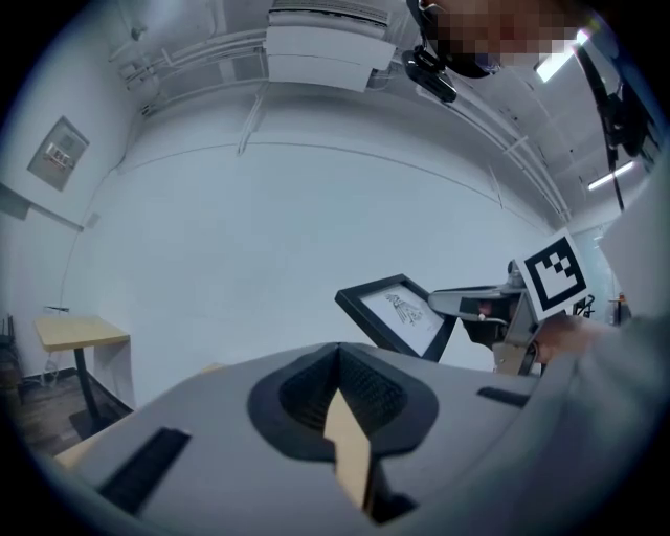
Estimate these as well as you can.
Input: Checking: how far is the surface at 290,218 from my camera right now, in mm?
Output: 725 millimetres
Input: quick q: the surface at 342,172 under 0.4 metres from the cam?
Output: no
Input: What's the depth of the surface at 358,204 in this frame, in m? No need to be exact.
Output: 0.80 metres
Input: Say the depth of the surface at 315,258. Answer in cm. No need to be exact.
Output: 71 centimetres
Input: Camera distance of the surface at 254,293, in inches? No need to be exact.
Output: 25 inches
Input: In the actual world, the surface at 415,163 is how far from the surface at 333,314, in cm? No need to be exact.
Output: 113 centimetres
